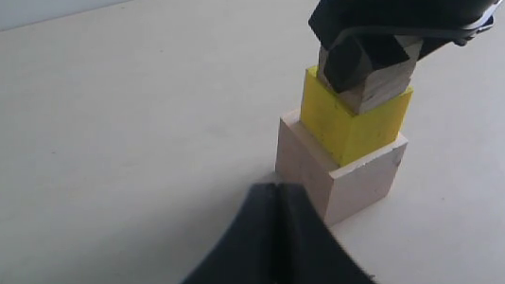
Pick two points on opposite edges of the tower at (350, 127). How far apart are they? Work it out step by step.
Physical span ≈ 10.5 cm
Endpoints: (280, 118), (402, 135)
Span in pixels = √((402 - 280)² + (135 - 118)²) = 123 px
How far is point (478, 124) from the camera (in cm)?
52.6
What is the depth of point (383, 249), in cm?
40.9
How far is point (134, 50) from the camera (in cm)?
58.1
